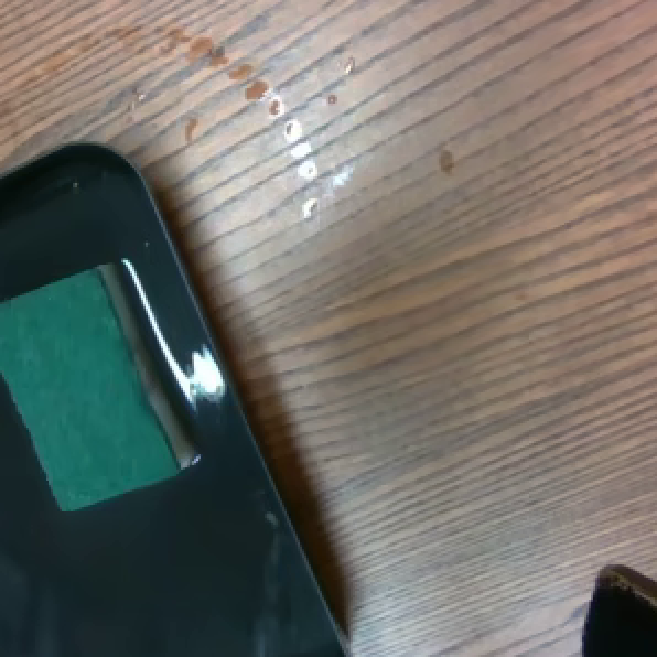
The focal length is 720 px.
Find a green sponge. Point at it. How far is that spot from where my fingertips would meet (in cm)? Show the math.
Where the fingertips would meet: at (239, 603), depth: about 9.5 cm
Green sponge: at (54, 331), depth: about 28.5 cm
Ahead = object depth - fingertip depth = 28.5 - 9.5 = 19.0 cm
Right of the fingertips: about -7.4 cm
Down from the fingertips: about -3.8 cm
Distance = sqrt(ahead^2 + right^2 + down^2) = sqrt(19.0^2 + (-7.4)^2 + (-3.8)^2) = 20.7 cm
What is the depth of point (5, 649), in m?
0.350
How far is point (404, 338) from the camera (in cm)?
29.9
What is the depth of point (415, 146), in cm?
28.5
